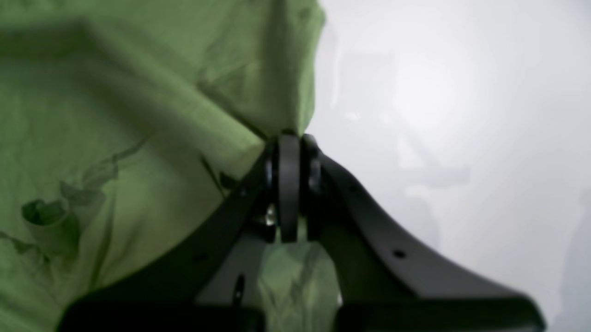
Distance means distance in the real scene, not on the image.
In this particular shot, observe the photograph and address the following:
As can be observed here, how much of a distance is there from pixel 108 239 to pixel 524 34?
1.097 feet

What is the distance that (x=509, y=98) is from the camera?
206 millimetres

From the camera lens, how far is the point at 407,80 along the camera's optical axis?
19.6 centimetres

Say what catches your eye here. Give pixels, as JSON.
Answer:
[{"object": "T-shirt", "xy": [116, 115]}]

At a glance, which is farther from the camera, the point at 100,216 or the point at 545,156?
the point at 545,156

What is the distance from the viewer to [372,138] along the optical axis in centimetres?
19.8

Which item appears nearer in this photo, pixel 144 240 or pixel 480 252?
pixel 144 240

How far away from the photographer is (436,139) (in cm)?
20.3

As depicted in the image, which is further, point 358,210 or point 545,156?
point 545,156

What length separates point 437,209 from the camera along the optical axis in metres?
0.209

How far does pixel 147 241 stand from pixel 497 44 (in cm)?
29.0

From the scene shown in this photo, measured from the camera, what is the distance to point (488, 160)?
209 mm

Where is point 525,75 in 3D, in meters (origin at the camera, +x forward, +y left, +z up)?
(0.205, -0.187, 0.074)

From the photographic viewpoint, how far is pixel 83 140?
14.5cm

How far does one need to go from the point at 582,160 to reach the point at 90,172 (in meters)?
0.376

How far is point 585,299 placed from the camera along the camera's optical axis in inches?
8.81

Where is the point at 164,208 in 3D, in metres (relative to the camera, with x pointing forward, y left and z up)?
(0.150, 0.078, -0.025)

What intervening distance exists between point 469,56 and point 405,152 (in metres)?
0.091
